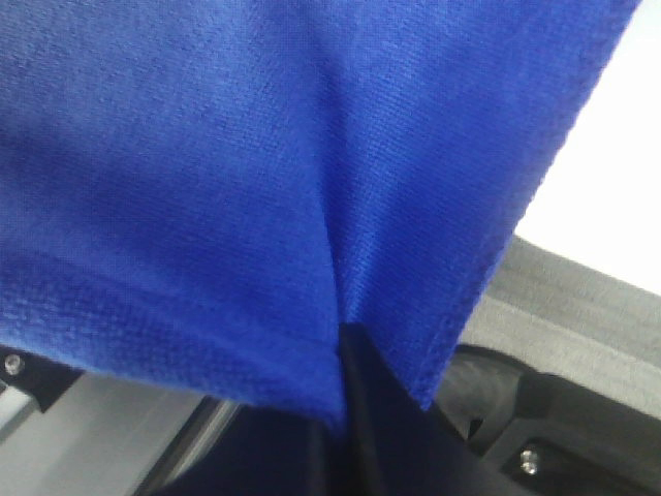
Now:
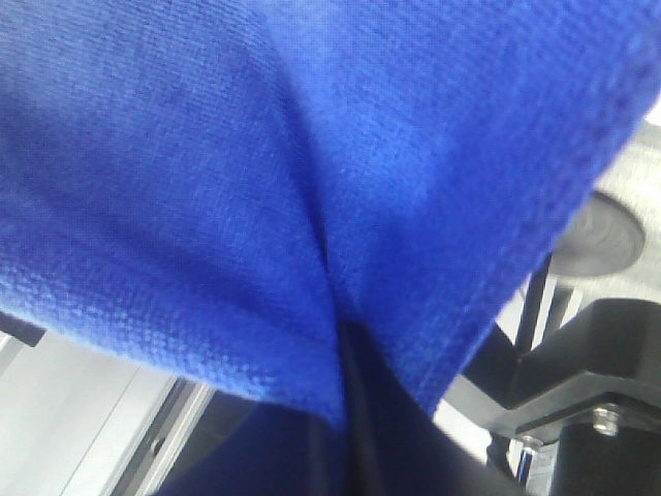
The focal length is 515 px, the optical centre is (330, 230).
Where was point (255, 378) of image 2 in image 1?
moved
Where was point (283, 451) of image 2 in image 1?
on the gripper
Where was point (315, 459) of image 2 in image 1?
on the gripper
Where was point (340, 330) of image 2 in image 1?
on the gripper
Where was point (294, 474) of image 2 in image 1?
on the gripper
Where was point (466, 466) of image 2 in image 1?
on the gripper
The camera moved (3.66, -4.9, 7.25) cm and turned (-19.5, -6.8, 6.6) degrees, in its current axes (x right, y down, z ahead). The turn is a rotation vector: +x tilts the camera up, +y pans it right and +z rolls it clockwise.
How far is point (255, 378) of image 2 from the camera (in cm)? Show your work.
In image 1: it moved, so can't triangulate
Estimated depth ≈ 8.3 cm
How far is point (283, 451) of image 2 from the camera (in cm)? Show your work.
In image 1: it moves with the camera, so can't triangulate
Estimated depth ≈ 7.0 cm
